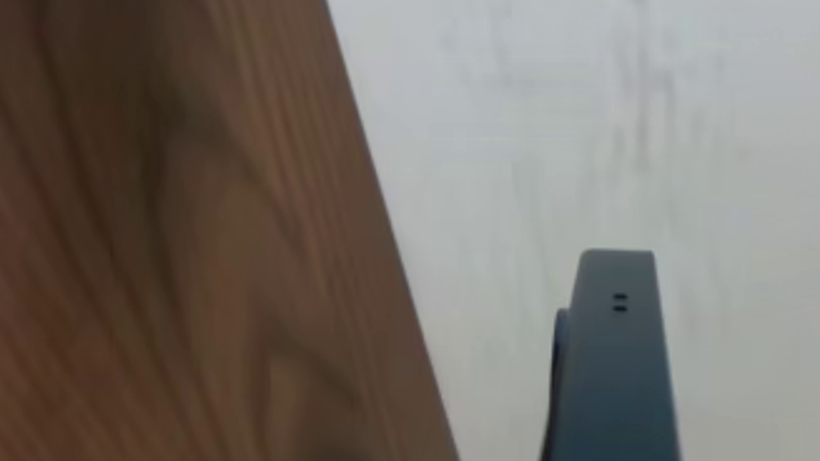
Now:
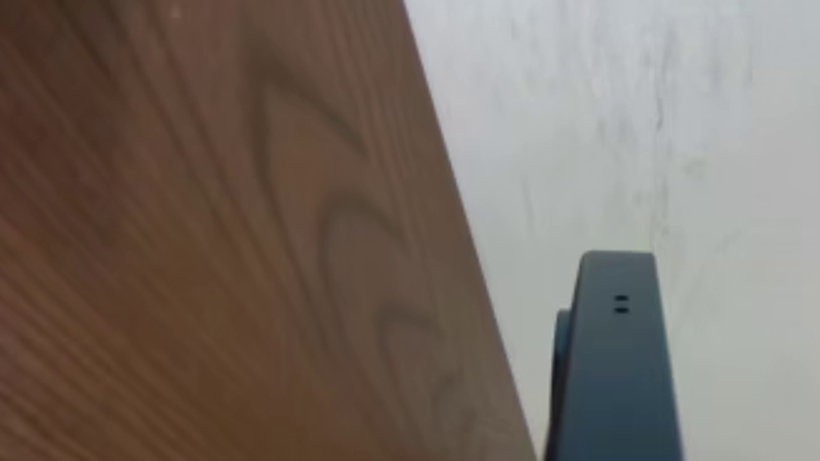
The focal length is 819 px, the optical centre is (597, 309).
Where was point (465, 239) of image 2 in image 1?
out of view
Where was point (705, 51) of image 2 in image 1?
[680, 307]
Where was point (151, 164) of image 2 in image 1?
[152, 432]
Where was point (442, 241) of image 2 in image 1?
out of view
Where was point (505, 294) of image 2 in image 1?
out of view
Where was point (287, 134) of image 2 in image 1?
[285, 396]
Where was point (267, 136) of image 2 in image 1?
[266, 399]
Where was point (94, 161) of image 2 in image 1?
[98, 432]
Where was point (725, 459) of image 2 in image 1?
out of view
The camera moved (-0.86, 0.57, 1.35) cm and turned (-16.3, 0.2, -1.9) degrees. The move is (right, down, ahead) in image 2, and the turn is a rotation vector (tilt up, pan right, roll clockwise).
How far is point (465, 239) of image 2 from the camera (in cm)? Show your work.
In image 1: out of view, so can't triangulate
Estimated depth ~ 59.1 cm
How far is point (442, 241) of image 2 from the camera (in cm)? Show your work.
In image 1: out of view, so can't triangulate
Estimated depth ~ 55.2 cm
